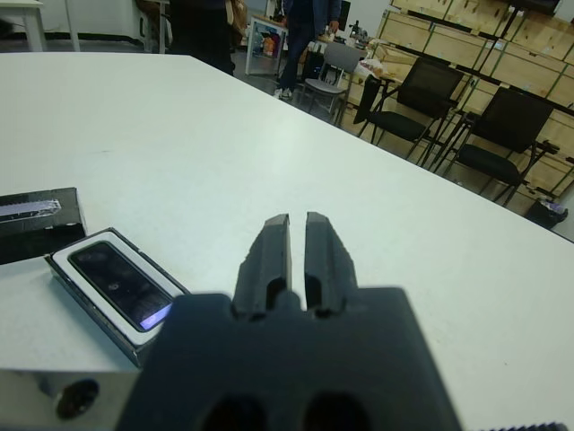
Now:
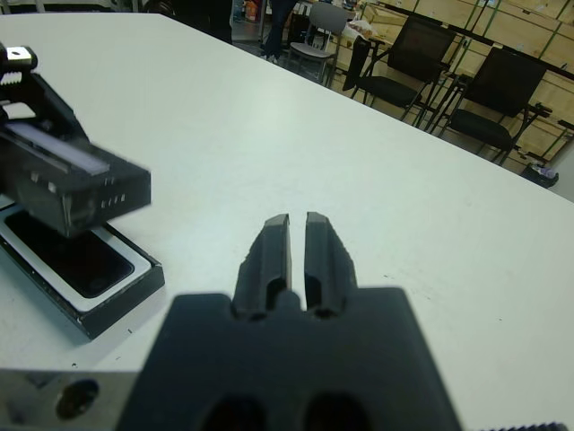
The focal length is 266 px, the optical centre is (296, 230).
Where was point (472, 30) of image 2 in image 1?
[479, 71]
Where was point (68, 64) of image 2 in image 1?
[110, 105]
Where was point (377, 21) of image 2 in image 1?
[387, 60]
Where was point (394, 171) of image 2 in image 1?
[403, 212]
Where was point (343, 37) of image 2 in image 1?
[354, 74]
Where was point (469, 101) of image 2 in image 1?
[477, 137]
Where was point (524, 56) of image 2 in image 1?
[531, 95]
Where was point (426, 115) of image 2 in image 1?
[434, 148]
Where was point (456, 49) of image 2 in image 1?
[463, 88]
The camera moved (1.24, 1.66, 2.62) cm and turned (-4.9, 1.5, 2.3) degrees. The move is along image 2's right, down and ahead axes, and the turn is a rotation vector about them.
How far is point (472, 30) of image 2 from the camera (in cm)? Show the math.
Same point in image 1: (479, 71)
Lens distortion: small
Without the rotation = (479, 71) rotated by (4.9, -1.5, -2.3) degrees = (472, 34)
Parallax in y = 34 − 30 = 4 px, too small to triangulate
Estimated depth ≈ 181.6 cm
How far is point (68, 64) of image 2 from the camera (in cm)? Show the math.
Same point in image 1: (110, 105)
Lens distortion: too large to triangulate
Estimated depth ≈ 38.6 cm
